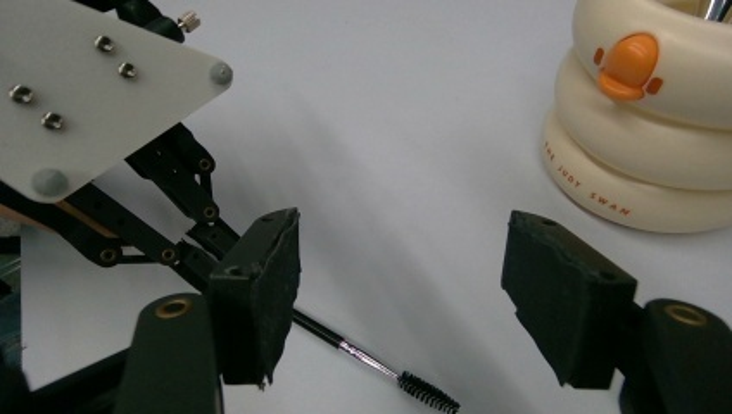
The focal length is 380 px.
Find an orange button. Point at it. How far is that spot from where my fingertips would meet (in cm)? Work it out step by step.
Where the fingertips would meet: pixel (394, 236), depth ~ 11.2 cm
Orange button: pixel (625, 73), depth ~ 12.6 cm
Ahead = object depth - fingertip depth = 12.6 - 11.2 = 1.4 cm
Right of the fingertips ~ 7.9 cm
Down from the fingertips ~ -5.4 cm
Distance = sqrt(ahead**2 + right**2 + down**2) = sqrt(1.4**2 + 7.9**2 + (-5.4)**2) = 9.7 cm
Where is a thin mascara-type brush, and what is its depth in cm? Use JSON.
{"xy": [413, 383], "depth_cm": 15.6}
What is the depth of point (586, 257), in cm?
7.4
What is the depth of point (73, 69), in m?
0.096
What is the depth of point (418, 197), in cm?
21.5
